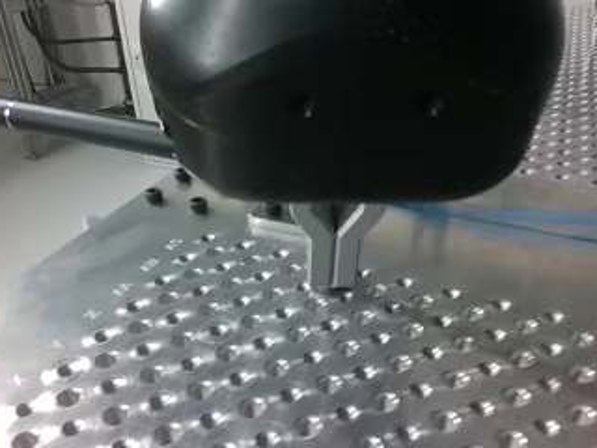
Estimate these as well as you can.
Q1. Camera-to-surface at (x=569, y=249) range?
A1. Around 274mm.

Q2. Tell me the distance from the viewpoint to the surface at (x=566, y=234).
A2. Around 286mm.

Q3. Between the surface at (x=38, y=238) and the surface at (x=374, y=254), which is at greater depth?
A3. The surface at (x=38, y=238).

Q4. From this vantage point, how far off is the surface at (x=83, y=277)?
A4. Around 257mm.

